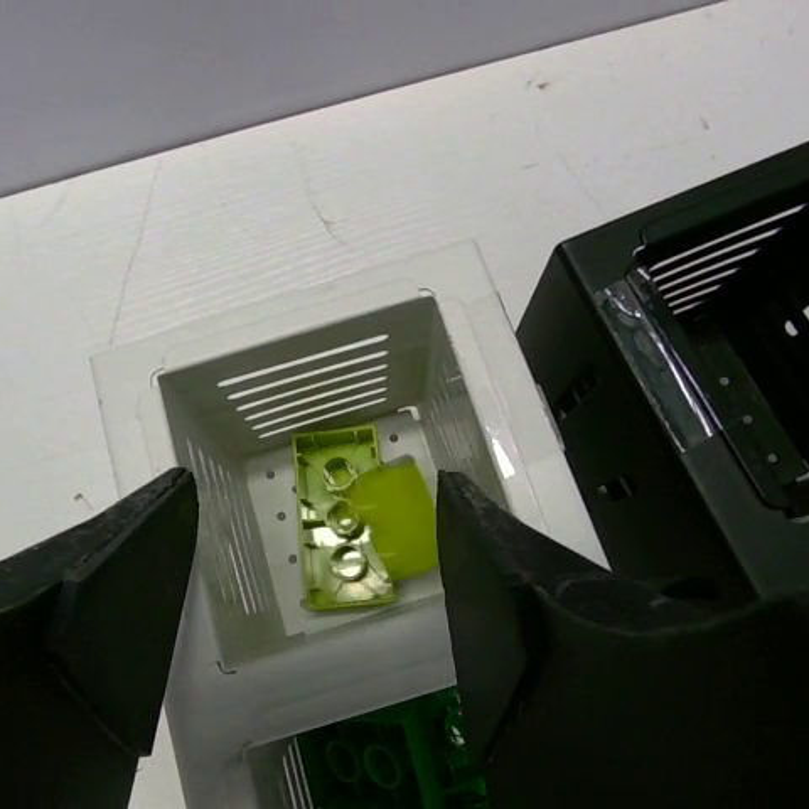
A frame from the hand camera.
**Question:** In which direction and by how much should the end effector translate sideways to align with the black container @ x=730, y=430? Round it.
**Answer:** 4 in to the right, more or less.

